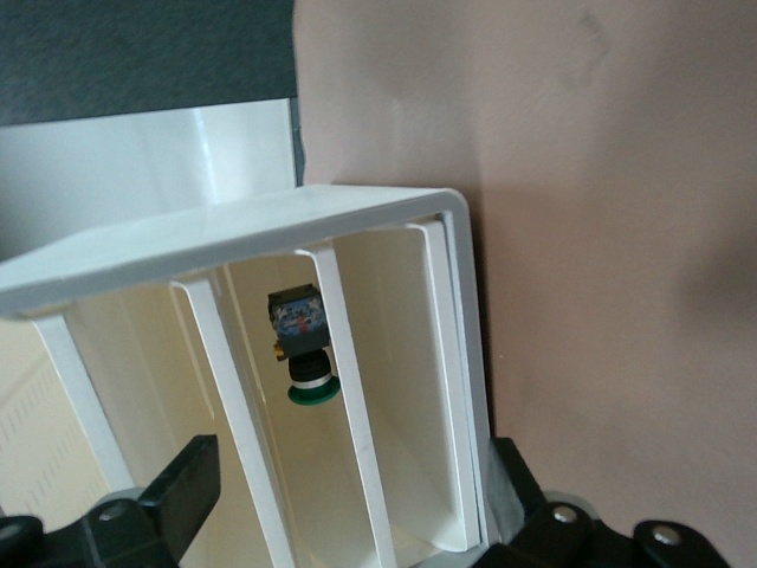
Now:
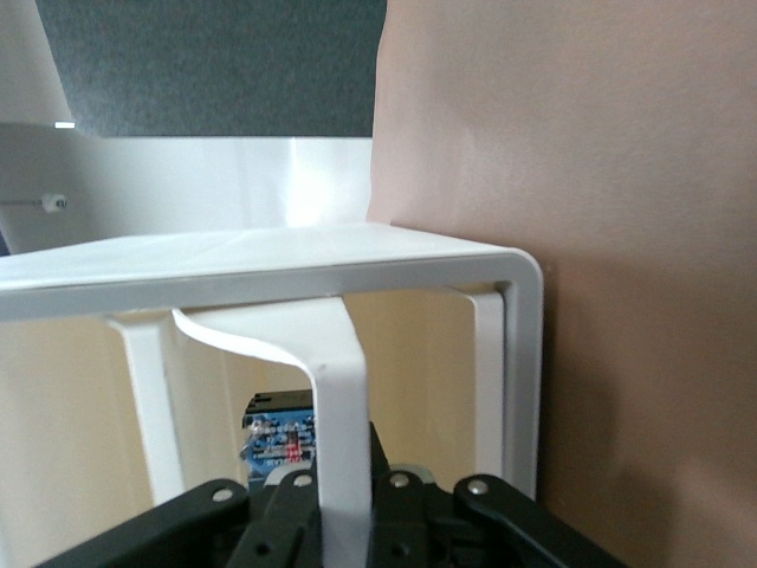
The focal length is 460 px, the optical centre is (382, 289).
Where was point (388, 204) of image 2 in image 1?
[327, 166]
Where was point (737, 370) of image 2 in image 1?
[579, 239]
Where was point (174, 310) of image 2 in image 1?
[225, 265]
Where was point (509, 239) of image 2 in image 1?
[439, 182]
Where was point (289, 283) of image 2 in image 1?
[298, 233]
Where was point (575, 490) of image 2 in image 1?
[507, 344]
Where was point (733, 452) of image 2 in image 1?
[583, 284]
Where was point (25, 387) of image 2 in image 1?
[101, 345]
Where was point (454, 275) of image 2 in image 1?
[409, 212]
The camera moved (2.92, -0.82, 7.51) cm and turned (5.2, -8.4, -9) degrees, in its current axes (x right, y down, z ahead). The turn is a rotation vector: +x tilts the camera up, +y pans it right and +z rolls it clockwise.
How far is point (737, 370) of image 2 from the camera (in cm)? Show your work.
In image 1: (579, 239)
Lens distortion: small
Without the rotation = (579, 239) rotated by (-5.2, 8.4, 9) degrees = (667, 318)
Shift in x = 667 − 737 = -70 px
Pixels from centre = 667 − 382 = 285 px
Depth = (focal length × move right − pixels from centre × move ahead) / shift = (460 × 2.92 − 285 × 7.51) / (-70) = (1343.2 − 2140.35) / (-70) = -797.15 / (-70) = 11.4 cm
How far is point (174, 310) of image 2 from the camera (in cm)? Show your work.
In image 1: (225, 265)
Lens distortion: small
Without the rotation = (225, 265) rotated by (-5.2, 8.4, 9) degrees = (299, 289)
Shift in x = 299 − 174 = 125 px
Pixels from centre = 299 − 382 = -83 px
Depth = (focal length × move right − pixels from centre × move ahead) / shift = (460 × 2.92 − (-83) × 7.51) / 125 = (1343.2 − (-623.33)) / 125 = 1966.53 / 125 = 15.7 cm
